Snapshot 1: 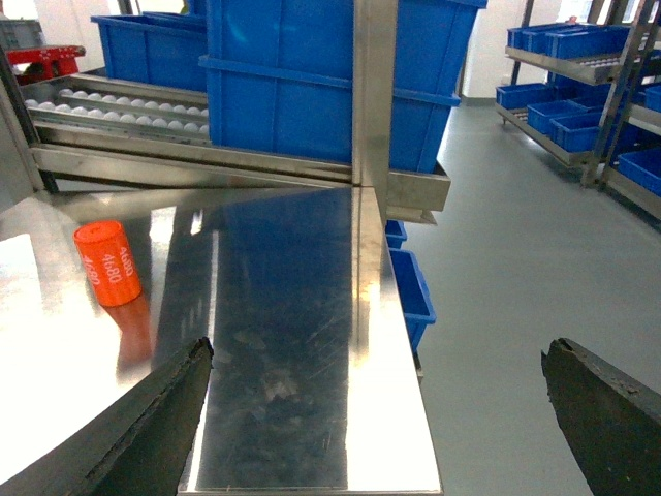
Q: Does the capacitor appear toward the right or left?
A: left
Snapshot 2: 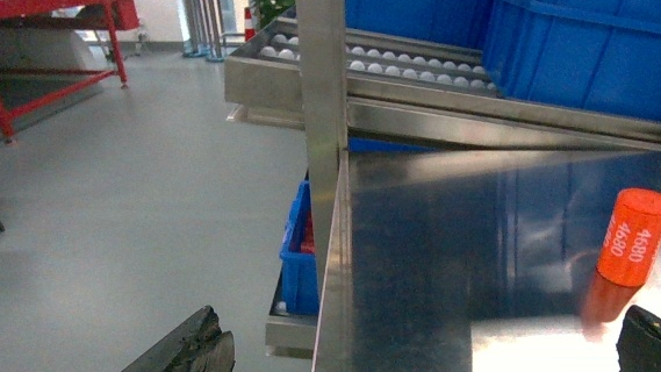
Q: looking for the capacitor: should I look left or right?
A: right
